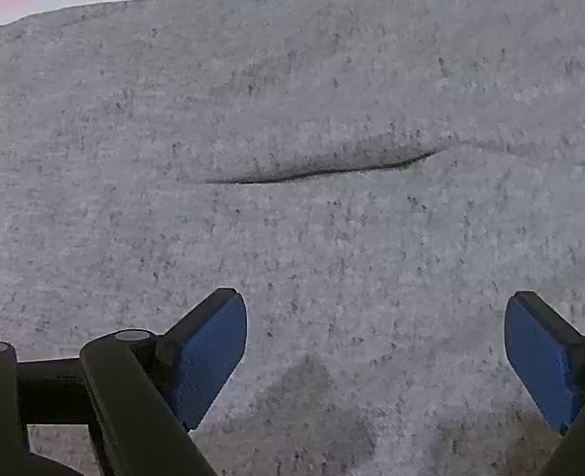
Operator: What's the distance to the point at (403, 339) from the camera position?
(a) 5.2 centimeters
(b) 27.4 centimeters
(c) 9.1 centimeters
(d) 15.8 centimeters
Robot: b
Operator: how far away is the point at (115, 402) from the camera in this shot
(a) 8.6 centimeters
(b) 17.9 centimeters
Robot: a
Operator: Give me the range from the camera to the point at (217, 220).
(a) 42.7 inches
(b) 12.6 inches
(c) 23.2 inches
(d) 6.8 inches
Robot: b
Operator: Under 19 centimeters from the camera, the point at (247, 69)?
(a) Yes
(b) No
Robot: b
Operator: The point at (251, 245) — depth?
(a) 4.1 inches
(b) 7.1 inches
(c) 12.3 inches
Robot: c
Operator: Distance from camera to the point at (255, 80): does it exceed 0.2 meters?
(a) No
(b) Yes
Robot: b
